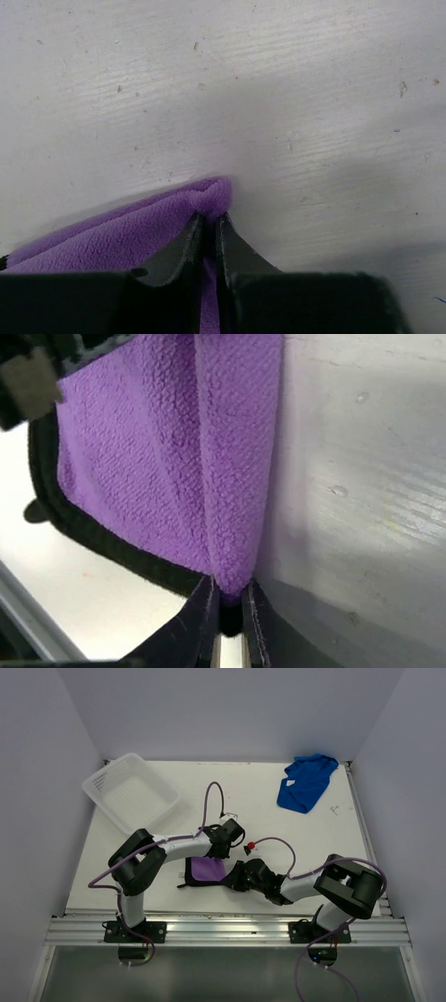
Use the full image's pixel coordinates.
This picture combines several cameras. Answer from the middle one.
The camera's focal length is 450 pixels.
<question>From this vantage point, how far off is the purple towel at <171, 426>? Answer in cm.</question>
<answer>Roughly 14.7 cm.</answer>
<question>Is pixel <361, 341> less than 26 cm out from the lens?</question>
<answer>yes</answer>
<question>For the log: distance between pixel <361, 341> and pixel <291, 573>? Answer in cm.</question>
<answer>approx 6.8 cm</answer>
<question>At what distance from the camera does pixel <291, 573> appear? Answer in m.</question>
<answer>Looks like 0.138 m.</answer>
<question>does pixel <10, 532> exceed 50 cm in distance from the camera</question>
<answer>no</answer>
